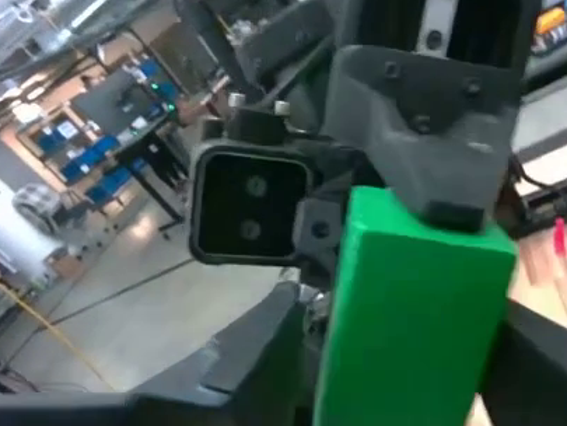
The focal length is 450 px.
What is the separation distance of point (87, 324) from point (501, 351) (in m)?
4.760

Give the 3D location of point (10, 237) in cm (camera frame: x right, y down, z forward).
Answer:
(-310.4, 28.8, 563.6)

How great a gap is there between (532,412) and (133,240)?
5.883 metres

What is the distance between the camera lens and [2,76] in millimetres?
5386

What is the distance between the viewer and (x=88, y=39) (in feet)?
17.171

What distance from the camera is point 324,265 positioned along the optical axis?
6.88 inches

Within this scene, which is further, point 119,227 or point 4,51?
point 119,227

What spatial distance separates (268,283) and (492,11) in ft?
9.097

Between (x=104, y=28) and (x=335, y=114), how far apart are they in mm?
5719

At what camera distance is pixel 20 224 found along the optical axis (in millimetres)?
5696

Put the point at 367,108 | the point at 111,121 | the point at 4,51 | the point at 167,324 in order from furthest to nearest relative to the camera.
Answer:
the point at 4,51 > the point at 111,121 > the point at 167,324 > the point at 367,108

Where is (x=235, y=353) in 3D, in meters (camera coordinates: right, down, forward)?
(-0.007, 0.022, 0.071)

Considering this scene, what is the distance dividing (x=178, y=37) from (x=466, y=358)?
539.8 cm

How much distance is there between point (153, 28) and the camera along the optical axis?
517.8cm

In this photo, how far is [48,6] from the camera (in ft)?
16.799

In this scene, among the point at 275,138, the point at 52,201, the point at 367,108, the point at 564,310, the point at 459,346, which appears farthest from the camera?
the point at 52,201

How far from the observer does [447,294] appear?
7.6 centimetres

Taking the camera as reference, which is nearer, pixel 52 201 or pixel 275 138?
pixel 275 138

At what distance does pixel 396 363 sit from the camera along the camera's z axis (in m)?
0.082

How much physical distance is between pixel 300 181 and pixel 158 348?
3.189m

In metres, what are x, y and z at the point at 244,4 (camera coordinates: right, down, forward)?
(-0.088, -0.488, 1.092)

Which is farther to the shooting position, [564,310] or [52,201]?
[52,201]

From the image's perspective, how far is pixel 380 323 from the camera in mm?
80
